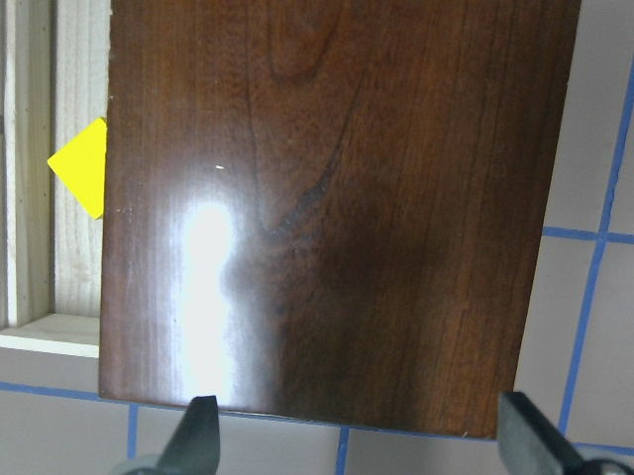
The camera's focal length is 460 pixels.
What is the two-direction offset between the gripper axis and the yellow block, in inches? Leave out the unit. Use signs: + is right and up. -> [-6.8, 3.6]
